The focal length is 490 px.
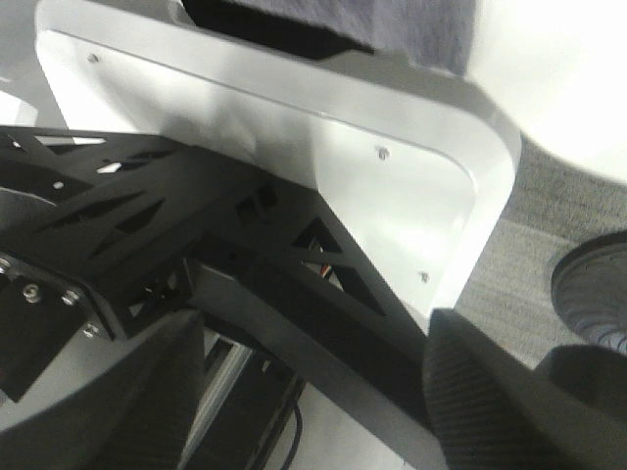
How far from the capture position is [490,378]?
0.086m

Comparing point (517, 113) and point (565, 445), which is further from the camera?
point (517, 113)

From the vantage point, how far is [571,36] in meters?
0.116

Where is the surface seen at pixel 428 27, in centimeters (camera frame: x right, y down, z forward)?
(3.1, -5.1, 13.2)

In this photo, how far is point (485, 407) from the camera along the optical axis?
86 millimetres

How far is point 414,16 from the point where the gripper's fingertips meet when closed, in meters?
0.090

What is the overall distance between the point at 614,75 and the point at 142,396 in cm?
12.3

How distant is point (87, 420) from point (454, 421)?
0.070 meters

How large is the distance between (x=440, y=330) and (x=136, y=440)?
0.210ft

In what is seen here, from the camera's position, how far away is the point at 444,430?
108 mm

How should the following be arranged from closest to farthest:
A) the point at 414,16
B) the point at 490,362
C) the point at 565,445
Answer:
the point at 565,445 → the point at 490,362 → the point at 414,16

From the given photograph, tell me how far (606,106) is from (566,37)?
21 millimetres

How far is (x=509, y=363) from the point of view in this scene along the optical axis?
3.58 inches

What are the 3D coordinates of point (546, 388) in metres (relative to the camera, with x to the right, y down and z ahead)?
(0.039, 0.029, 0.083)

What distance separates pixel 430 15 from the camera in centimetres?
12.9

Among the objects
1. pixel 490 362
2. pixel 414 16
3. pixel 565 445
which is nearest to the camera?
pixel 565 445

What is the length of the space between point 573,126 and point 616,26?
2.9 centimetres

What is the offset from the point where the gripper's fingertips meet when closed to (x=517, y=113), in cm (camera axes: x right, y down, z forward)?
(5.6, -6.0, 1.6)

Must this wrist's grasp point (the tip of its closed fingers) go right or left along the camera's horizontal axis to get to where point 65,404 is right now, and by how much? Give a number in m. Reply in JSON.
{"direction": "left", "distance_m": 0.039}

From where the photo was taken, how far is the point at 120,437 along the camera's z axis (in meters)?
0.072

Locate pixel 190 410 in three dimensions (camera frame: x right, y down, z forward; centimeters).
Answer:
(-2.7, 4.2, 10.9)

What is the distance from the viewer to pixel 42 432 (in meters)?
0.069

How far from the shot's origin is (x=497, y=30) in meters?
0.123

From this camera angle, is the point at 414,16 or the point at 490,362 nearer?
the point at 490,362
